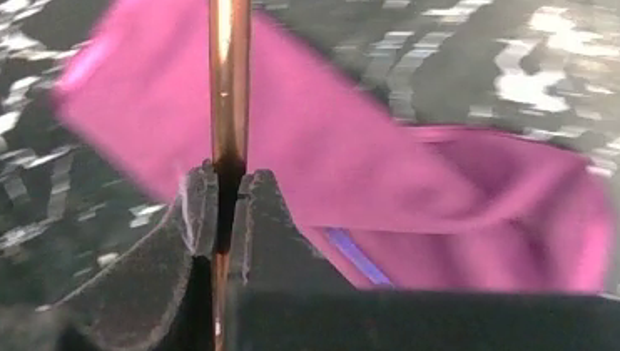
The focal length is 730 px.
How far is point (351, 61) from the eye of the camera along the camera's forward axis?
334 millimetres

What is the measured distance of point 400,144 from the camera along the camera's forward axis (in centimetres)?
30.2

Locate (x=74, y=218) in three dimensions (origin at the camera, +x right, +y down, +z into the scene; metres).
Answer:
(-0.128, 0.023, 0.390)

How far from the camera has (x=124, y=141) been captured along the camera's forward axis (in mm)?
346

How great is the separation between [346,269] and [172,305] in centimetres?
25.7

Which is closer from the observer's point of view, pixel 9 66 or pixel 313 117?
pixel 313 117

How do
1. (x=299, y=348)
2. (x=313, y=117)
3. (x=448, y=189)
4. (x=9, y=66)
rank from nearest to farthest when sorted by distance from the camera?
(x=299, y=348), (x=448, y=189), (x=313, y=117), (x=9, y=66)

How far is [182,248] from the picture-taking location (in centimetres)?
9.9

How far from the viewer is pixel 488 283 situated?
0.972 ft

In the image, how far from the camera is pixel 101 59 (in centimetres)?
33.8

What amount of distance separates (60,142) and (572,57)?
0.260 metres

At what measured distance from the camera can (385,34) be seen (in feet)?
1.076

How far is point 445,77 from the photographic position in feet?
1.058

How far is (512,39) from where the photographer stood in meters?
0.312

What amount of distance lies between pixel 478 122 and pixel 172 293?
10.10 inches

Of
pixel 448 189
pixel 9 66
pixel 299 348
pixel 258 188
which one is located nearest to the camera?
pixel 299 348

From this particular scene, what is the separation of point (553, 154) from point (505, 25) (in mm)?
61

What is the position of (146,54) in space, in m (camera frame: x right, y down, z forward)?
(-0.077, -0.057, 0.332)

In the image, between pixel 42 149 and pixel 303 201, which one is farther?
pixel 42 149

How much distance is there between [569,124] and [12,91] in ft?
0.944

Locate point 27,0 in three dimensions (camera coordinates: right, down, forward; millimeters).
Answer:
(-155, -95, 382)

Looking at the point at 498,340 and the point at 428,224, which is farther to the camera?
the point at 428,224
